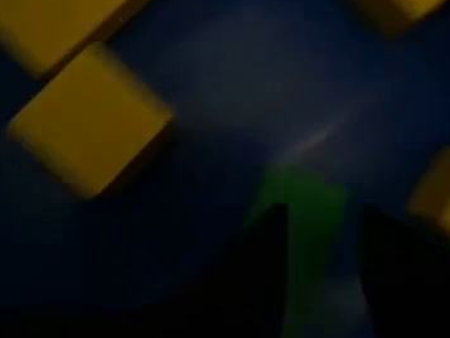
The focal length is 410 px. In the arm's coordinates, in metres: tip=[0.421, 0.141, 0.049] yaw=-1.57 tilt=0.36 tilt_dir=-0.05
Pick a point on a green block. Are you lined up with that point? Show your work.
Green block: at (303, 213)
Going straight down, the gripper lands at: (313, 207)
Offset right in the image ~ -0.003 m
Offset up in the image ~ -0.002 m
Image right, in the arm's axes = (cos(yaw), sin(yaw)) = (cos(-1.57), sin(-1.57)) = (0.001, -1.000)
Image up, in the arm's axes = (-sin(yaw), cos(yaw)) = (1.000, 0.001)
Move = offset right * image right + offset up * image up = -0.003 * (0.001, -1.000) + (-0.002) * (1.000, 0.001) = (-0.002, 0.003) m
Target = tip + move = (0.421, 0.141) + (-0.002, 0.003) = (0.419, 0.144) m
Length of the move = sqrt((-0.002)**2 + 0.003**2) = 0.004 m
Lined up (within 0.02 m)? 0.004 < 0.02, so yes
